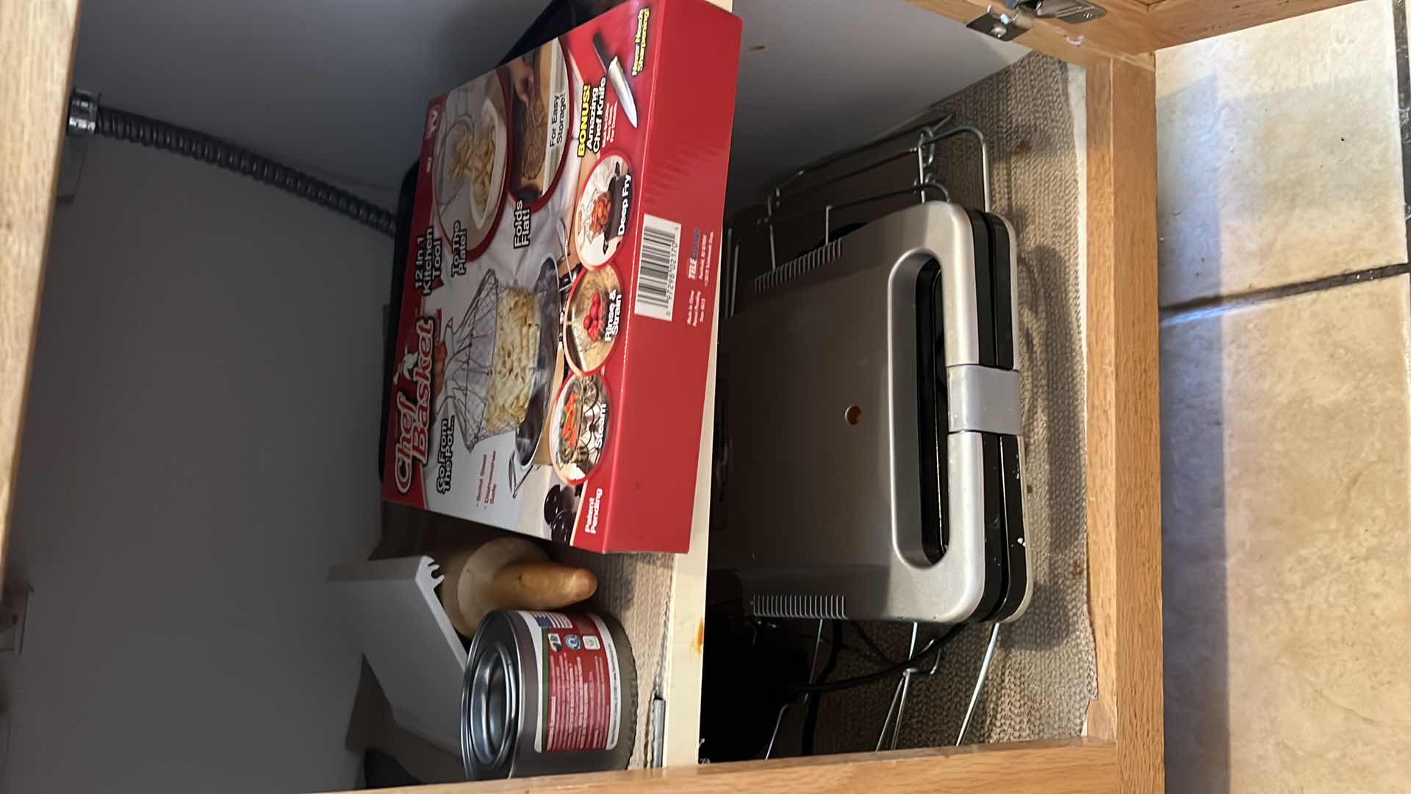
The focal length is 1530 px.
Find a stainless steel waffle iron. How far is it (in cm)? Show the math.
Position in the image: (880, 427)
Edges: (857, 616), (902, 209)
Span in the image = √((902 - 857)² + (616 - 209)²) = 409 px
Physical span ≈ 22.7 cm
Distance = focal length · physical span / span in the image = 1530 · 22.7 / 409 = 84.9 cm
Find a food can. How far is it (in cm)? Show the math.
Position in the image: (547, 695)
Edges: (460, 734), (633, 659)
Span in the image = √((633 - 460)² + (734 - 659)²) = 189 px
Physical span ≈ 9.3 cm
Distance = focal length · physical span / span in the image = 1530 · 9.3 / 189 = 75.3 cm
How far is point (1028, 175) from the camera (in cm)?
88.8
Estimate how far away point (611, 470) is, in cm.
69.1
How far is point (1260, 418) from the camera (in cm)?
91.9
